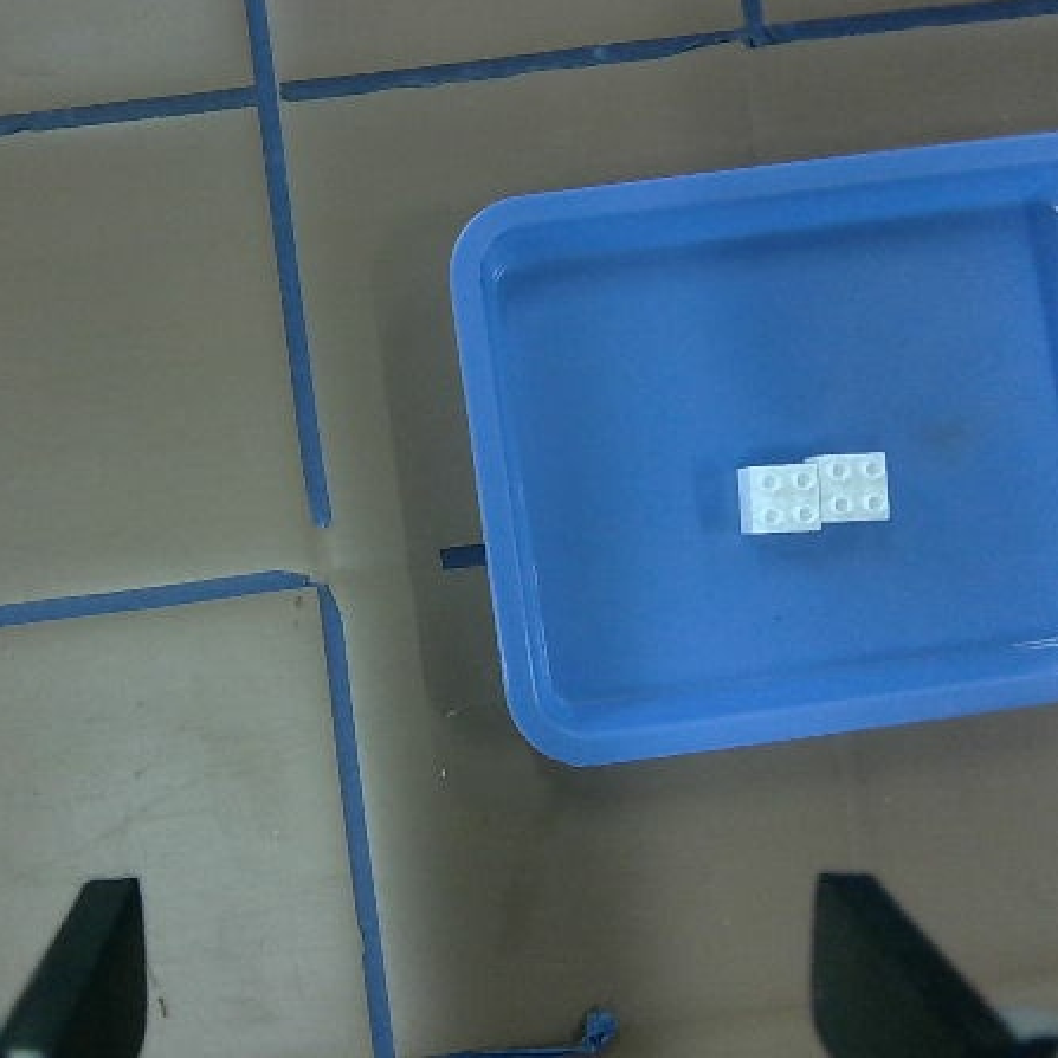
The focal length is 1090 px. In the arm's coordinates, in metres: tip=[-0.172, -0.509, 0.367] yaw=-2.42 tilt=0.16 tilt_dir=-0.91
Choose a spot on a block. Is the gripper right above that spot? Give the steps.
Block: at (779, 495)
Where the gripper would land: (419, 650)
Error right in the image: about 0.170 m
Error up in the image: about 0.073 m
Image right, in the arm's axes = (cos(yaw), sin(yaw)) = (cos(-2.42), sin(-2.42)) = (-0.751, -0.661)
Image up, in the arm's axes = (-sin(yaw), cos(yaw)) = (0.661, -0.751)
Move = error right * image right + error up * image up = 0.170 * (-0.751, -0.661) + 0.073 * (0.661, -0.751) = (-0.079, -0.167) m
Target = tip + move = (-0.172, -0.509) + (-0.079, -0.167) = (-0.251, -0.676) m
Length of the move = sqrt((-0.079)^2 + (-0.167)^2) = 0.185 m
Lined up (within 0.02 m)? 0.185 >= 0.02, so no
